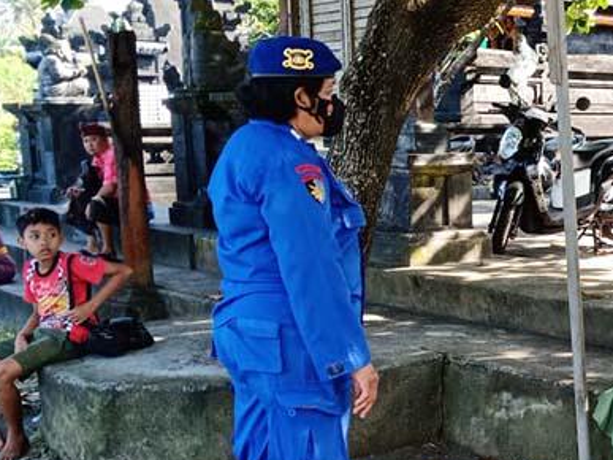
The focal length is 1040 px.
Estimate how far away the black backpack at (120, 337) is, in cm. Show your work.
Endpoints: (85, 349), (153, 337)
Actual size ≈ 35.3 cm
Size in the image = √((153 − 85)² + (349 − 337)²) = 69 px
Distance = focal length × actual size ÷ size in the image = 1040 × 35.3 ÷ 69 = 532.1 cm
